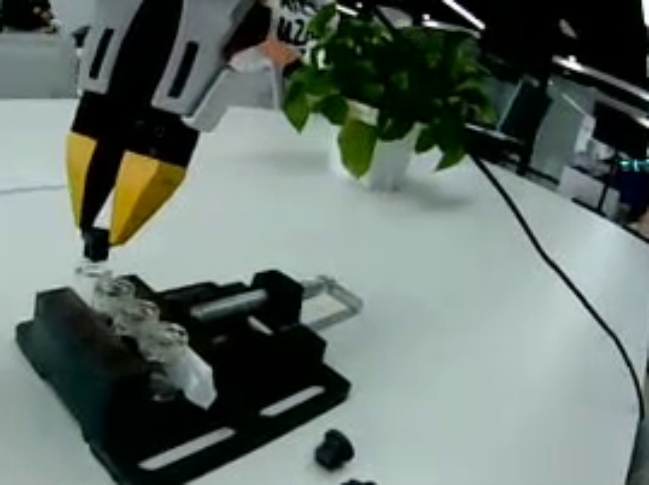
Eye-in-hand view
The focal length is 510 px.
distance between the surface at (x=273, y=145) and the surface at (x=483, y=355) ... 704 millimetres
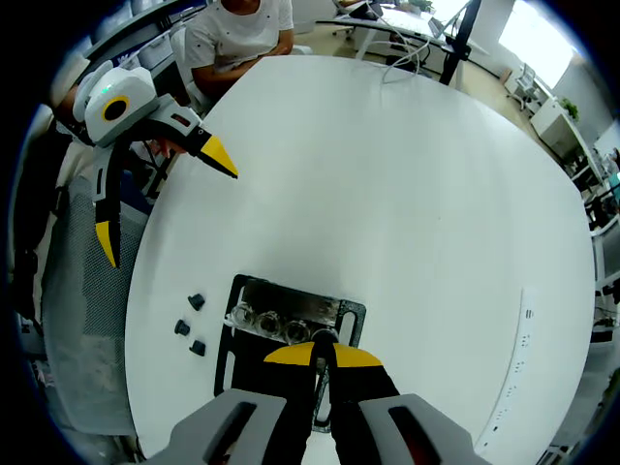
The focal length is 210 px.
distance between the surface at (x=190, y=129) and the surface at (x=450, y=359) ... 370 millimetres
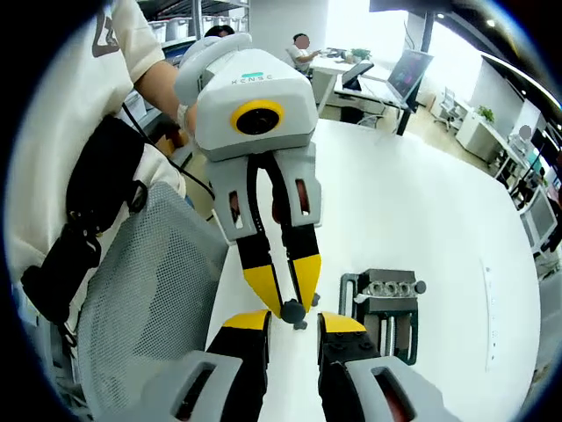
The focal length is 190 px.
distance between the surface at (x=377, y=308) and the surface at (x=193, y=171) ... 1737 millimetres
